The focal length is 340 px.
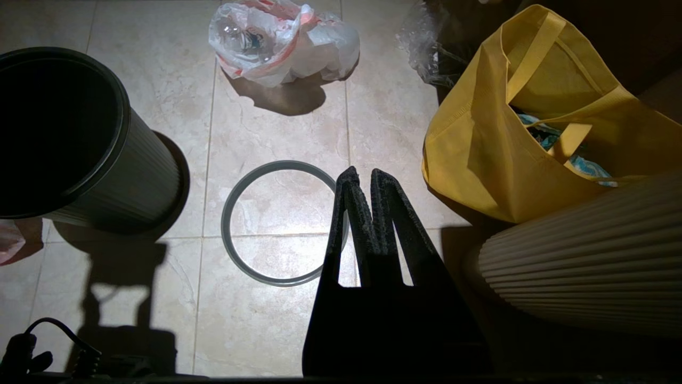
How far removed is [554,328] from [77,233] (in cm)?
107.8

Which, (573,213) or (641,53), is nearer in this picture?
(573,213)

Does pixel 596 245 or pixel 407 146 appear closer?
pixel 596 245

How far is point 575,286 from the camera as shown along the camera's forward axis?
0.466 metres

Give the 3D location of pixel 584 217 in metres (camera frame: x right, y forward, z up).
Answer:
(0.324, 0.448, -0.030)

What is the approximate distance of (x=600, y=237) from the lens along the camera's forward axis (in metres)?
0.410

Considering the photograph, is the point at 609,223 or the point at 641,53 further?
the point at 641,53

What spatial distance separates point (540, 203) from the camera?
24.18 inches

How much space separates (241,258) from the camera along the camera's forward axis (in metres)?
0.765

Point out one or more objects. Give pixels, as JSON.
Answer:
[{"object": "grey ring", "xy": [282, 224]}]

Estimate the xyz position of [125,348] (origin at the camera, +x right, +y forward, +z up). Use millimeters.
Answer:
(-419, 681, -303)

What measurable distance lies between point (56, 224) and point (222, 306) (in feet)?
1.366

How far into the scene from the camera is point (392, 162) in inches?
36.17

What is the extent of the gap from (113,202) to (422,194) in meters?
0.670

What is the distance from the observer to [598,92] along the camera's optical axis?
0.490 metres

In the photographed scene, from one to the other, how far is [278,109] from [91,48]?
55.2 centimetres

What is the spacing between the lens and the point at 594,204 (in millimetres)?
439

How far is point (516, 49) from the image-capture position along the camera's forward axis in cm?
51.5
